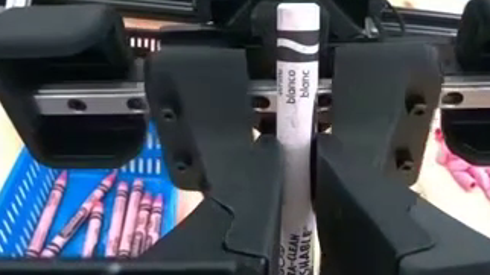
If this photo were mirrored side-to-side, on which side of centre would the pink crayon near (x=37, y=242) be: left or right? Right.
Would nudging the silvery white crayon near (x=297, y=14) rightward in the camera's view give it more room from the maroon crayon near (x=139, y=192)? Yes.
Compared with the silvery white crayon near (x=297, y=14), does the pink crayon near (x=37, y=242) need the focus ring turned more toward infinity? Yes.
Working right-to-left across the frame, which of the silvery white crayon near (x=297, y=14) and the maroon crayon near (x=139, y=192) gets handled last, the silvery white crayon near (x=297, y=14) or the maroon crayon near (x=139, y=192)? The maroon crayon.
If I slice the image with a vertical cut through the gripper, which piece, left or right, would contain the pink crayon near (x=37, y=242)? Left.
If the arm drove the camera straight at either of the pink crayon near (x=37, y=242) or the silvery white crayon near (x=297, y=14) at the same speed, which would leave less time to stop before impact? The silvery white crayon.
